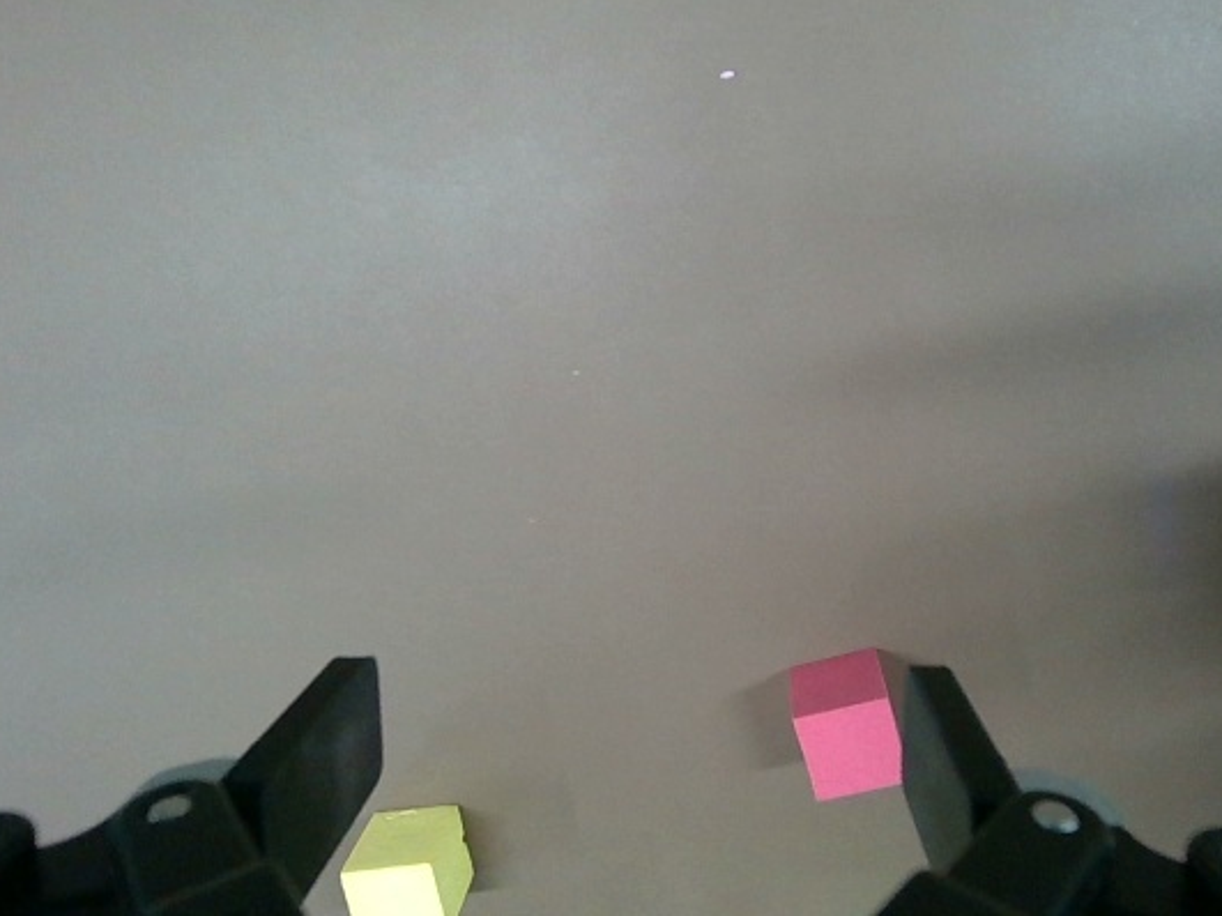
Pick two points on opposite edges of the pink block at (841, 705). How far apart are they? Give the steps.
Actual span: about 8.2 cm
Opposite edges: (830, 658), (862, 792)
Span in pixels = sqrt((862 - 830)^2 + (792 - 658)^2) = 138 px
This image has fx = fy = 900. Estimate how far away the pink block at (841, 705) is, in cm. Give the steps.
Distance from the camera = focal length * actual span / span in pixels = 900 * 8.2 / 138 = 53.5 cm
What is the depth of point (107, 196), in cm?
55.8
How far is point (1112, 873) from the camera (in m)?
0.10
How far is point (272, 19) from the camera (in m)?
0.53
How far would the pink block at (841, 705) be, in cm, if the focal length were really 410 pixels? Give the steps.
Distance from the camera = focal length * actual span / span in pixels = 410 * 8.2 / 138 = 24.4 cm
